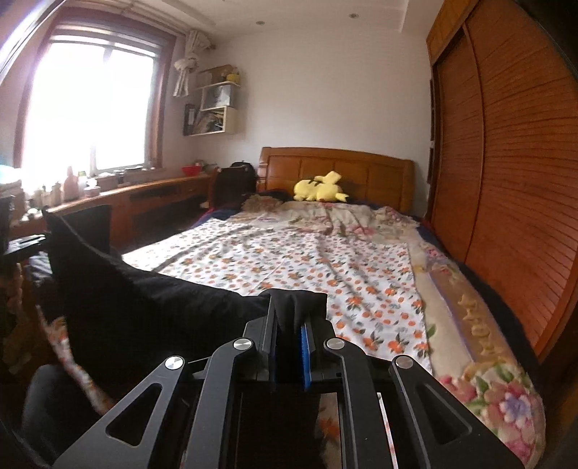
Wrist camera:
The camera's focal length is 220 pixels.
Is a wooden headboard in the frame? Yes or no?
Yes.

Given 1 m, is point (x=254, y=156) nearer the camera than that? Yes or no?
No.

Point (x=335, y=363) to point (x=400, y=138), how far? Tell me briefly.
The 3D distance between point (x=335, y=363) and point (x=400, y=138) comes to 2.23 m.

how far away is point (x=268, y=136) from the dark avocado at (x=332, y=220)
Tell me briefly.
I can't tell, because I don't see any dark avocado.

